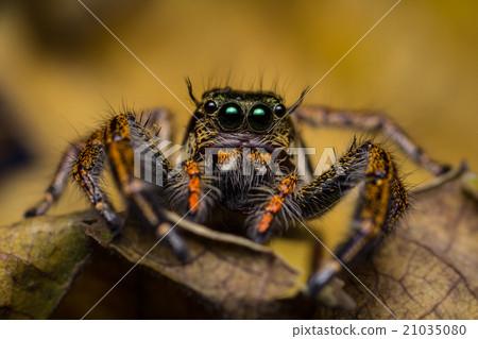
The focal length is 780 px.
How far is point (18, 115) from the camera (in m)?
0.052
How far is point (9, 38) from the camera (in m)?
0.052
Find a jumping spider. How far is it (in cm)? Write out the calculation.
Location: (239, 187)
Edges: (61, 162), (443, 171)
Size in pixels = √((443 − 61)² + (171 − 162)²) = 382 px
True size ≈ 1.7 cm
Depth = focal length × true size ÷ size in pixels = 780 × 1.7 ÷ 382 = 3.5 cm
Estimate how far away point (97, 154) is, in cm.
3.4
